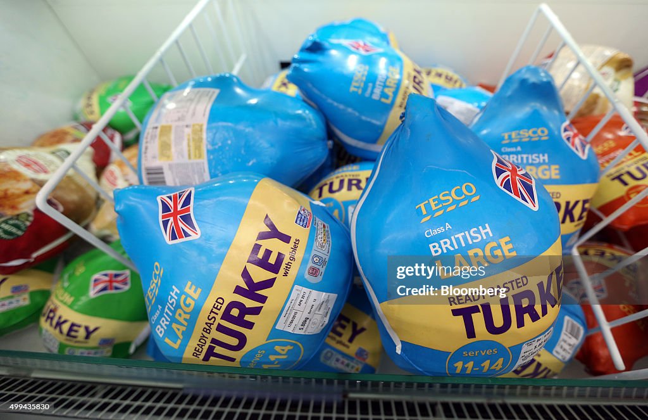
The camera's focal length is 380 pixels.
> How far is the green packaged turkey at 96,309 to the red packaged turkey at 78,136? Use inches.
17.6 in
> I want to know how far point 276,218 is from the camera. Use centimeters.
49.8 cm
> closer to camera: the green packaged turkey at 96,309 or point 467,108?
the green packaged turkey at 96,309
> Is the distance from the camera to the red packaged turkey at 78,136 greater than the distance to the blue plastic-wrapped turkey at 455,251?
yes
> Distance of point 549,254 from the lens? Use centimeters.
45.4 cm
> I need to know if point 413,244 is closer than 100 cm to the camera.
yes
